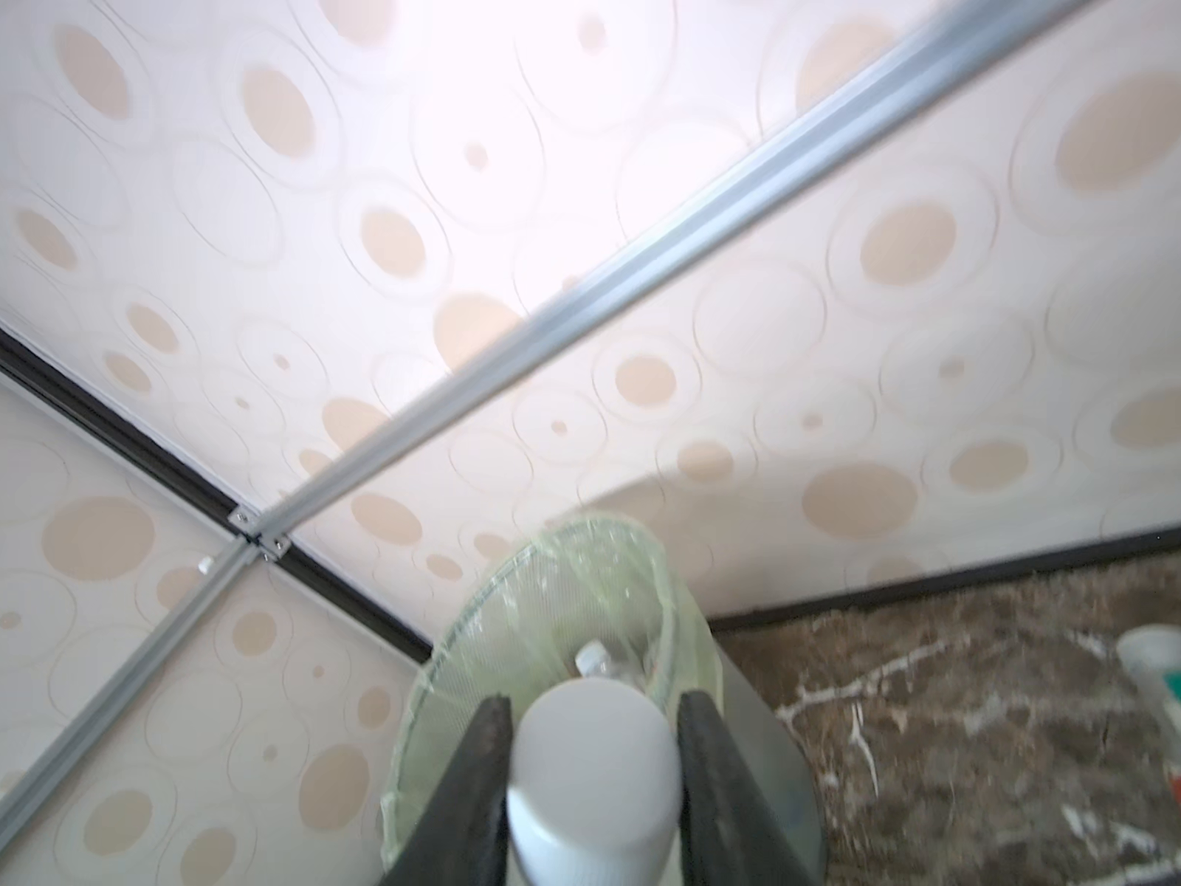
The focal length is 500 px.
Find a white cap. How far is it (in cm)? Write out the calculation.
Location: (595, 761)
Edges: (509, 782), (680, 782)
Size in pixels = 680 - 509 = 171 px
Real size ≈ 2.5 cm
Distance from the camera = focal length × real size / size in pixels = 500 × 2.5 / 171 = 7.3 cm
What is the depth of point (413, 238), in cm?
42.2
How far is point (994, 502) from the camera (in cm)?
46.7
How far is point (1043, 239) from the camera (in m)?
0.328
